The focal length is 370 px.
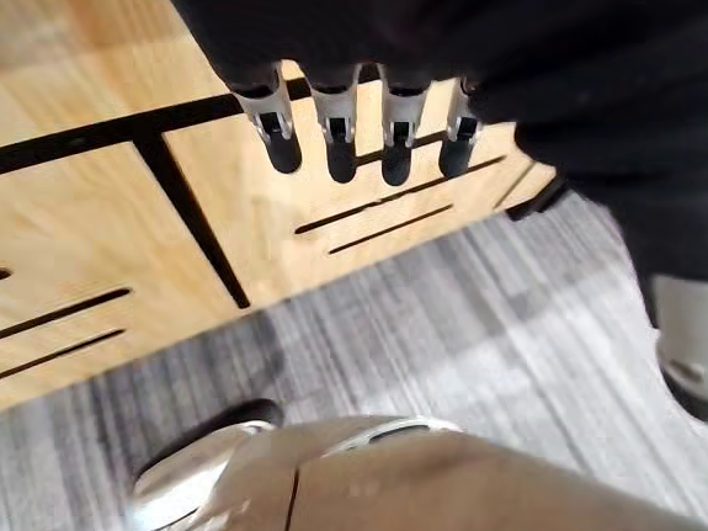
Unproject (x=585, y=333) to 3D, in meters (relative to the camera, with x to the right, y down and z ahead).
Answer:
(0.540, 0.158, 0.830)

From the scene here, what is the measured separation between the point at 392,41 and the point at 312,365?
2.371 ft

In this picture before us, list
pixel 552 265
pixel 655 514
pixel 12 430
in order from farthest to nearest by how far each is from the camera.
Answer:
pixel 552 265 > pixel 12 430 > pixel 655 514

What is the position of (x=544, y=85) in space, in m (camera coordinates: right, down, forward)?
(0.031, -0.029, 0.059)

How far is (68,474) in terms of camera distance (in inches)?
25.10

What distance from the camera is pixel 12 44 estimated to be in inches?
7.80

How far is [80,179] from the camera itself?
0.947ft

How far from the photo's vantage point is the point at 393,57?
0.072 metres

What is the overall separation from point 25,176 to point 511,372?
0.818 meters

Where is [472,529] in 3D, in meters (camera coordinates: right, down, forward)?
(0.039, 0.086, 0.118)

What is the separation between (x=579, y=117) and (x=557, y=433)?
87.3cm

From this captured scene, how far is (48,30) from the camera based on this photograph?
7.84 inches

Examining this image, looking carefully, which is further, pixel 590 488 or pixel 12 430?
pixel 12 430

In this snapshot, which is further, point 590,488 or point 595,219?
point 595,219

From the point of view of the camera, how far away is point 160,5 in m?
0.209

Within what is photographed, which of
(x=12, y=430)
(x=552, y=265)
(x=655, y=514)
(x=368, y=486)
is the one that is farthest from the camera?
(x=552, y=265)

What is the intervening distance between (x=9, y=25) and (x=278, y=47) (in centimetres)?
20.4

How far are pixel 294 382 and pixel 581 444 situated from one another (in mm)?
608

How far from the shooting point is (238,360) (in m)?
0.733

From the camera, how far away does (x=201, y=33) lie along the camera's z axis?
7.8cm

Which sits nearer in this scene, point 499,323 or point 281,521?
point 281,521

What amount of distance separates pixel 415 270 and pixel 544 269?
0.326m

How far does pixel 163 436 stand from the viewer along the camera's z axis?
2.213ft
